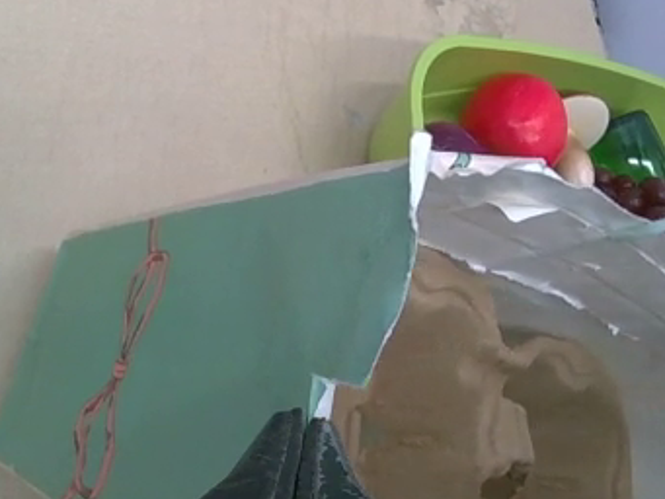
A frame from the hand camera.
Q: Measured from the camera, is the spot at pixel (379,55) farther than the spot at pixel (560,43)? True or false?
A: False
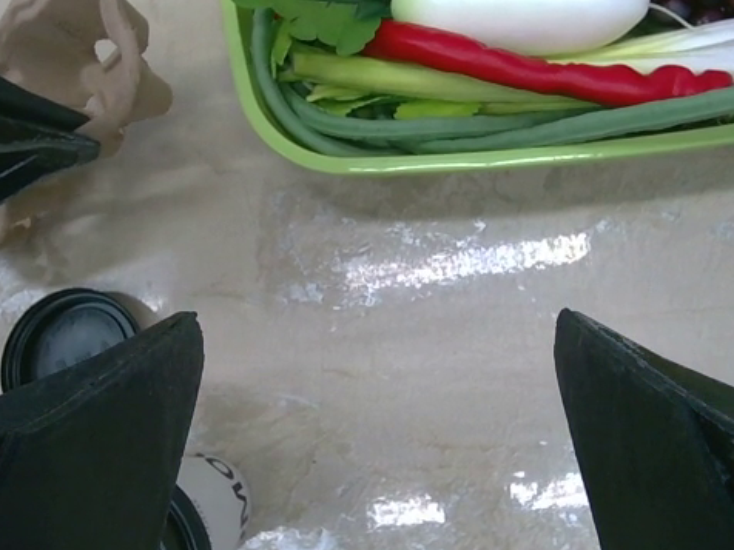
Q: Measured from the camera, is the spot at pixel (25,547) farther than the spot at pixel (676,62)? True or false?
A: False
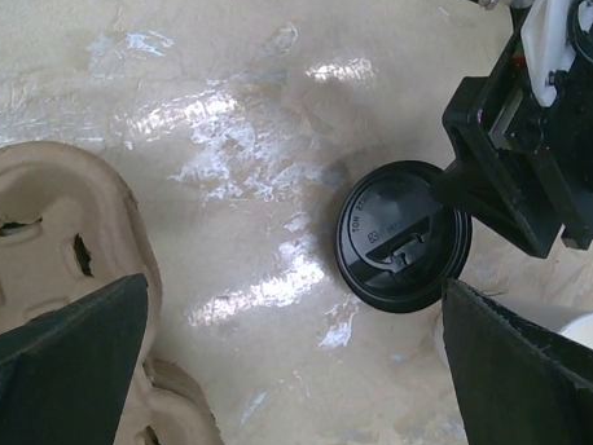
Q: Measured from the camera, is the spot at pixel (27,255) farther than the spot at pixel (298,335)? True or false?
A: False
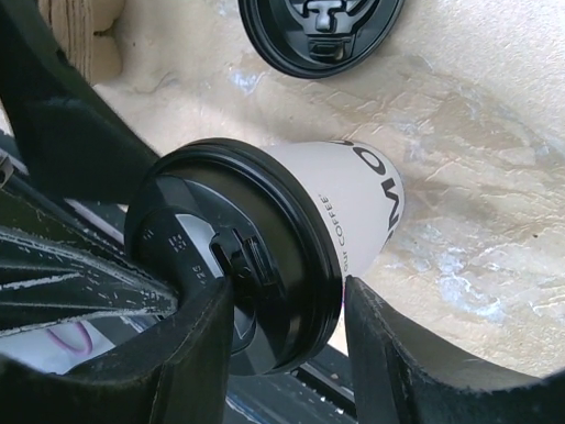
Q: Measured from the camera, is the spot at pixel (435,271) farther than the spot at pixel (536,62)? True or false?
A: True
